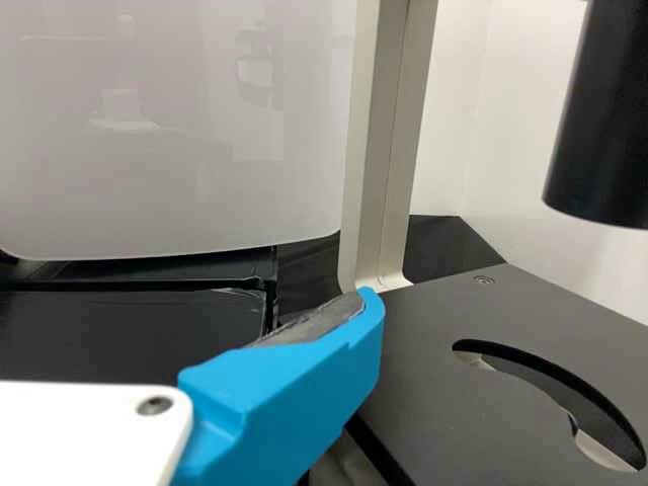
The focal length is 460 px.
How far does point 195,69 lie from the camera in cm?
33.2

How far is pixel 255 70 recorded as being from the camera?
0.340 meters

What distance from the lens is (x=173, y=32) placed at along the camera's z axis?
31.9cm

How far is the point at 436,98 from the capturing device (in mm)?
838

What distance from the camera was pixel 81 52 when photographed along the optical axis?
12.32 inches

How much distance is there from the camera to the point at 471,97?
2.716ft

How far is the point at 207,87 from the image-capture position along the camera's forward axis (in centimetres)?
33.9

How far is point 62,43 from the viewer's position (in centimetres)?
30.8
